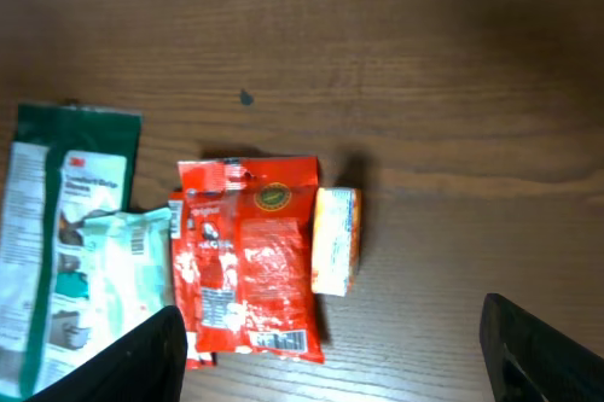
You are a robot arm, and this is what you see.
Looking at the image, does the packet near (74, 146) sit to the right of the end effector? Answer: No.
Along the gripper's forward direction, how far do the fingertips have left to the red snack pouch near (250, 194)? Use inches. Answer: The red snack pouch near (250, 194) lies ahead of the gripper tips, along the gripper axis, by 8.3 in.
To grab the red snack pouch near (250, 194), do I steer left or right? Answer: For alignment with the red snack pouch near (250, 194), the direction of travel is left.
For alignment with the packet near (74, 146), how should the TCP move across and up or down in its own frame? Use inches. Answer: To center the packet near (74, 146) on the tool axis, the gripper moves 9.2 in left and 1.6 in down.
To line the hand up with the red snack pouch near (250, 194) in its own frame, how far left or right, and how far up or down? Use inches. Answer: To line the gripper up with the red snack pouch near (250, 194) in its own frame, it should move 2.4 in left and 2.4 in down.
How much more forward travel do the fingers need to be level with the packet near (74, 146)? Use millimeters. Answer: For the fingertips to be even with the packet near (74, 146), the arm must advance 273 mm.
